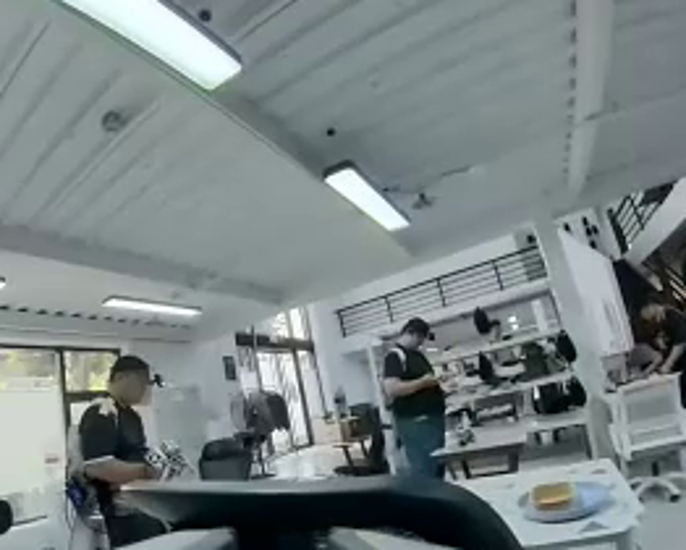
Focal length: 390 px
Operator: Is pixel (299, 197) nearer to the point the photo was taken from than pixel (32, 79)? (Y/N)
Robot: N
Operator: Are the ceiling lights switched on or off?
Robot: Switched on
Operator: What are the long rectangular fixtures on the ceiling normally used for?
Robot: Lighting
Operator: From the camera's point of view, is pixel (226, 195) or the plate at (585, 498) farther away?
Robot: Pixel (226, 195)
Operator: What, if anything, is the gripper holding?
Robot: The gripper does not appear to be holding anything.
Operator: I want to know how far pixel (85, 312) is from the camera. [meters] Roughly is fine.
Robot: 4.4 metres
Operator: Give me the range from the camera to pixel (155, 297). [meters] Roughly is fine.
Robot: 4.4 metres
